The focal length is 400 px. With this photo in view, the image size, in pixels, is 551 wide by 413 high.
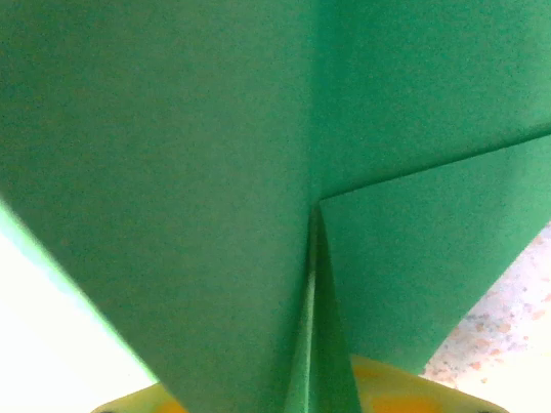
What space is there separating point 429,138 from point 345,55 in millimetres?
20

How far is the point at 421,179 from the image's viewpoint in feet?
0.235

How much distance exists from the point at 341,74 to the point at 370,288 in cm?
4.2

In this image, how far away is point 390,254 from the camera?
7.8 cm

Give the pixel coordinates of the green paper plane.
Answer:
(215,176)

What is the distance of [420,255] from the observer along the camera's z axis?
77 millimetres

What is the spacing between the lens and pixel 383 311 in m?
0.083

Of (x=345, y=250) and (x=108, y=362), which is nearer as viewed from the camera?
(x=345, y=250)

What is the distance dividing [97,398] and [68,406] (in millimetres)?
11

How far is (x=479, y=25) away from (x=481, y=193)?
0.028 metres

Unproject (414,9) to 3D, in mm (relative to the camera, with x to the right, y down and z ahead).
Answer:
(22, -31, 63)

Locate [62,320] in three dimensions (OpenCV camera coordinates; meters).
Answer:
(-0.053, 0.028, 0.100)

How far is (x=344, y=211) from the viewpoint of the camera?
0.076 m

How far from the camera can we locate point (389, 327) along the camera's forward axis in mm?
85

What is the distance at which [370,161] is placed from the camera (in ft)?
0.238

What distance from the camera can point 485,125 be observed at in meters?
0.067

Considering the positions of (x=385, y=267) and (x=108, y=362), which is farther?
(x=108, y=362)
